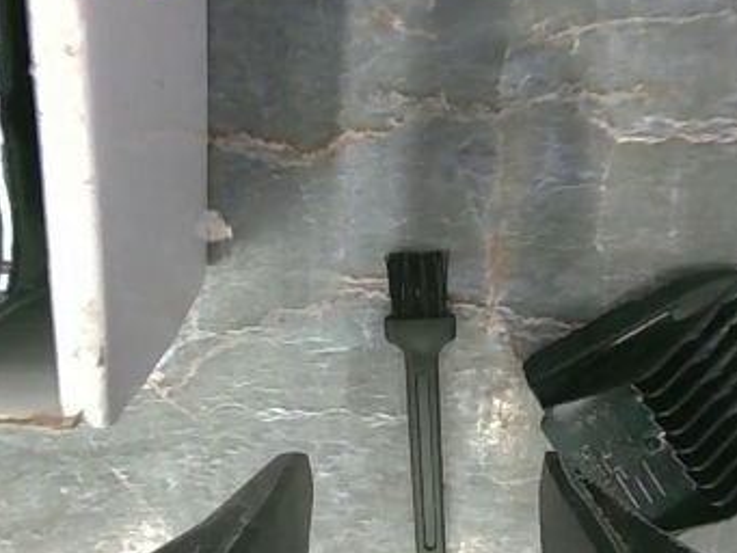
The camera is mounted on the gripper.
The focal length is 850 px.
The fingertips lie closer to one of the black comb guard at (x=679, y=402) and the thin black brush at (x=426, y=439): the thin black brush.
